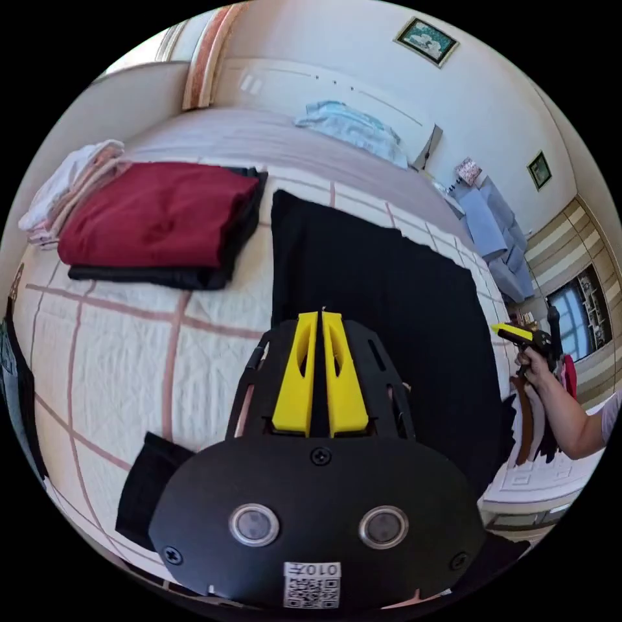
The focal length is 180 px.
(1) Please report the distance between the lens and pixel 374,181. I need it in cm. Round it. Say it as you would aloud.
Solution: Fifty-seven centimetres.
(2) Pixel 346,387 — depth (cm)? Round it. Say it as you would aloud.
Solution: Seven centimetres.
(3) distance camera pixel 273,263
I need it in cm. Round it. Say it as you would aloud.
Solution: Twenty-six centimetres.
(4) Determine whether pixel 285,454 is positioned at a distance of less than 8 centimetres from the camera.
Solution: Yes.
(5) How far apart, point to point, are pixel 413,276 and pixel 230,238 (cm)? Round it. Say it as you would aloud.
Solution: Thirty-six centimetres.
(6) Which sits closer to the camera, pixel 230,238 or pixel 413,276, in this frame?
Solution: Pixel 230,238.
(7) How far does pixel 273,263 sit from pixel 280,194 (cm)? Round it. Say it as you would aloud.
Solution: Eighteen centimetres.
